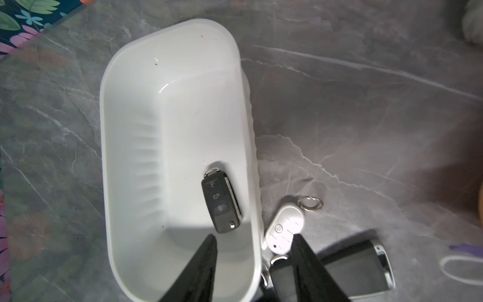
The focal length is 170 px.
- Along the approach direction, how far must the gripper still advance to reach the black flip key at (220, 199)?
- approximately 0.082m
- How far from the camera would you say the white key fob is?
- approximately 0.179m
- how far is the white key fob off the gripper centerline, left or right?
- right by 0.041m
- To grab the black flip key at (220, 199), do I steer left or right?
- left
